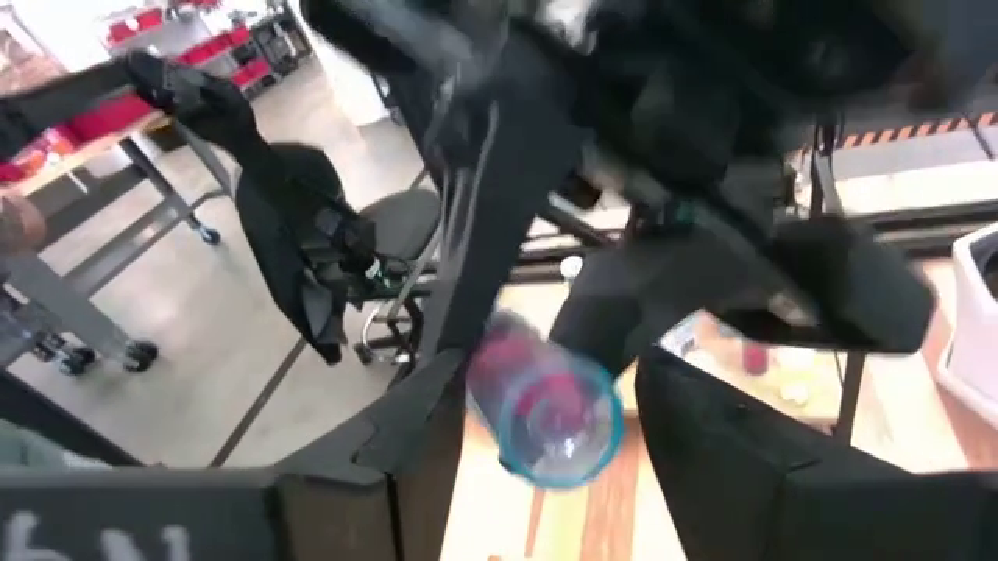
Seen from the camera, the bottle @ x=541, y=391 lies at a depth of 9cm.
